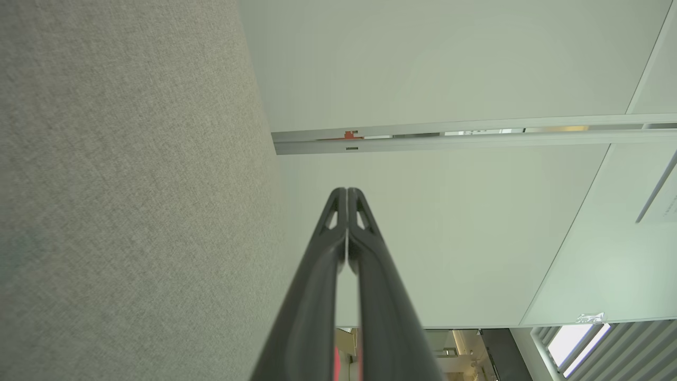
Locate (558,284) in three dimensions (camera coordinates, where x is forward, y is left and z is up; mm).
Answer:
(1014, -899, -430)

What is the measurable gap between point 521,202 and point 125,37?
38.83 inches

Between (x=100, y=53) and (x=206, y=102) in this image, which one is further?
(x=206, y=102)

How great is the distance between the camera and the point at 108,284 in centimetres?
14.2

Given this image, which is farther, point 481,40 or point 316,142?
point 316,142

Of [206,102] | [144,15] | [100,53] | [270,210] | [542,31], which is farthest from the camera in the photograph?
[542,31]

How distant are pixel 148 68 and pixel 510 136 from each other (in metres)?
0.800

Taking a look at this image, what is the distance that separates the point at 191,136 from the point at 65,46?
0.101m

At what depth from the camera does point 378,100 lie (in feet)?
2.225

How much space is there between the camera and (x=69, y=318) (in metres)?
0.121

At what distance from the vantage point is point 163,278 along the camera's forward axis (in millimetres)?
181

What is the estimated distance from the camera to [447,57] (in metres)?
0.604

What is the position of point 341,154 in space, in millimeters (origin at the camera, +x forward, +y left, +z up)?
(774, -4, 81)

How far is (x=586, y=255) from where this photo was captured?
91.9 cm

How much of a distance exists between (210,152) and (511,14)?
67.0 cm

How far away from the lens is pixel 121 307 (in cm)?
15.0

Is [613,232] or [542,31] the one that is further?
[613,232]

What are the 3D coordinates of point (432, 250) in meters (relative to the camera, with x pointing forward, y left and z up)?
(0.948, -0.344, -0.258)

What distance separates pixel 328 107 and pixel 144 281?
60.6 cm

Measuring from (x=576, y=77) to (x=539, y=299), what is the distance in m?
0.944

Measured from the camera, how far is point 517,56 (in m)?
0.584

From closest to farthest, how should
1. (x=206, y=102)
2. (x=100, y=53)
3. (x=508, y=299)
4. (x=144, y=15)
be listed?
1. (x=100, y=53)
2. (x=144, y=15)
3. (x=206, y=102)
4. (x=508, y=299)

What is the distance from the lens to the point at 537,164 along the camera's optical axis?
2.404 ft
